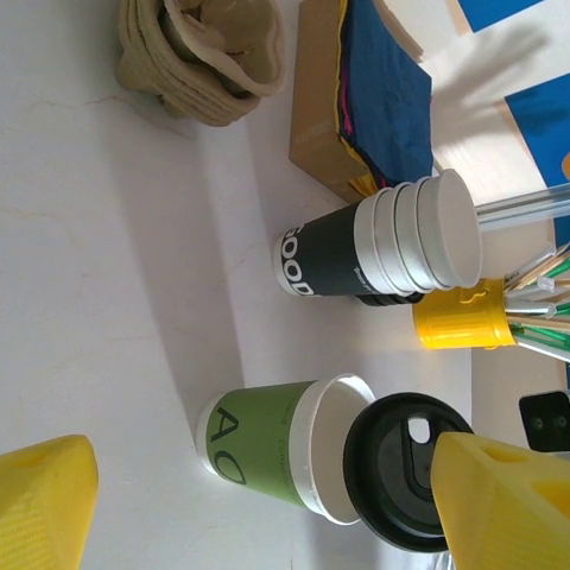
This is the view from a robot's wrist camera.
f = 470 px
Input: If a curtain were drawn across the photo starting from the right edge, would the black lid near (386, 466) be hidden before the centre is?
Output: Yes.
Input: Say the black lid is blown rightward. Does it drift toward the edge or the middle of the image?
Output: The edge.
